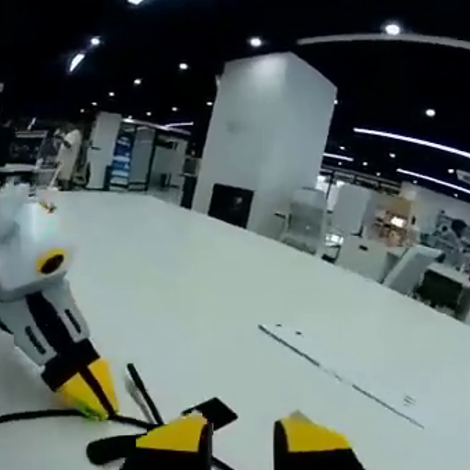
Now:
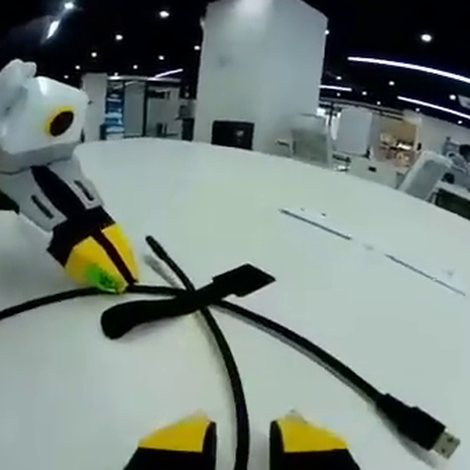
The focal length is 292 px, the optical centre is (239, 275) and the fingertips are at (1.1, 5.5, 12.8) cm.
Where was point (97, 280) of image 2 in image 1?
[83, 409]
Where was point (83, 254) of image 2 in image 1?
[71, 391]
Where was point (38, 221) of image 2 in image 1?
[31, 355]
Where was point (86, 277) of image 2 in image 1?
[73, 405]
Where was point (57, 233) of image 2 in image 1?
[48, 367]
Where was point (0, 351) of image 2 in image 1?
out of view
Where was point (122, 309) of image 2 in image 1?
[104, 443]
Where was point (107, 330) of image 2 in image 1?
[91, 458]
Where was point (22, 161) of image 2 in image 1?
[16, 293]
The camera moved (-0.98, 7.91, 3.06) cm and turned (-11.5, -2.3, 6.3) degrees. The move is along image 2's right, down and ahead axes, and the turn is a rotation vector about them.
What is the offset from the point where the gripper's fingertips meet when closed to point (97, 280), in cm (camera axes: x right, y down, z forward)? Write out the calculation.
In image 1: (83, 409)
Lens distortion: too large to triangulate
Depth ~ 19.3 cm
Right of the camera ~ -10.2 cm
Down from the camera ~ 0.4 cm
From the fingertips = (right, down, depth) - fingertips = (-10.2, 0.4, 19.3) - (1.1, 5.5, 12.8) = (-11.3, -5.1, 6.5) cm
Is that point where the fingertips would close? no
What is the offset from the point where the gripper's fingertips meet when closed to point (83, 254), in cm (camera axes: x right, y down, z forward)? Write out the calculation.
In image 1: (71, 391)
Lens distortion: too large to triangulate
Depth ~ 18.1 cm
Right of the camera ~ -10.8 cm
Down from the camera ~ -1.4 cm
From the fingertips = (right, down, depth) - fingertips = (-10.8, -1.4, 18.1) - (1.1, 5.5, 12.8) = (-11.9, -6.9, 5.3) cm
Is that point where the fingertips would close? no
